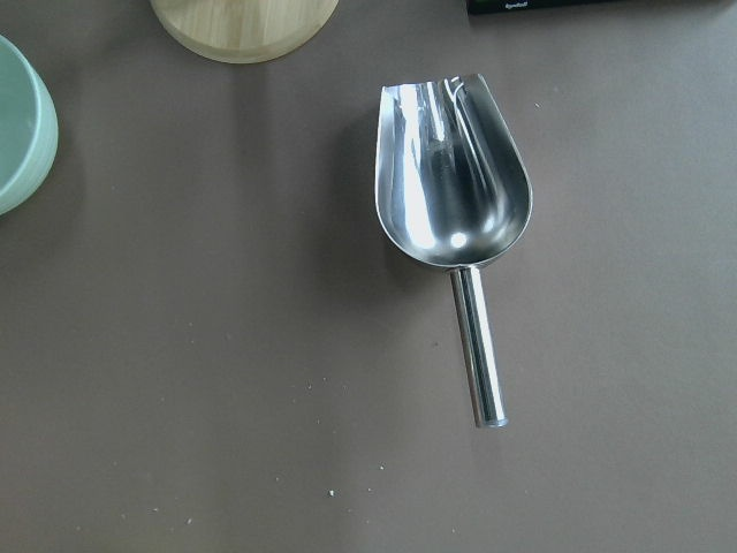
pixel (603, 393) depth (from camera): 35.5cm
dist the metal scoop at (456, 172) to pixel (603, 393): 17.8cm
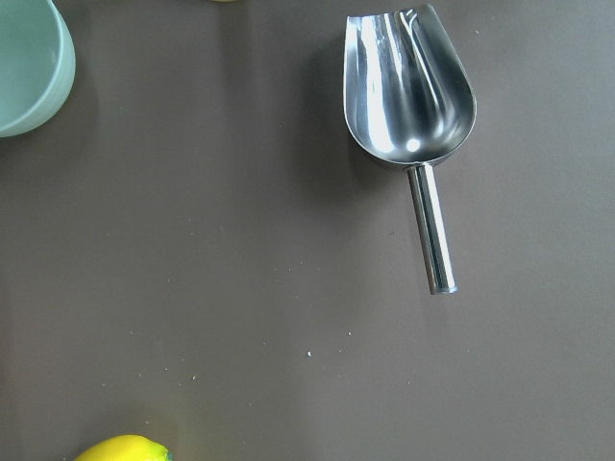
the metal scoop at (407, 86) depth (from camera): 35.5cm
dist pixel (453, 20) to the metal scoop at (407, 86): 8.0cm
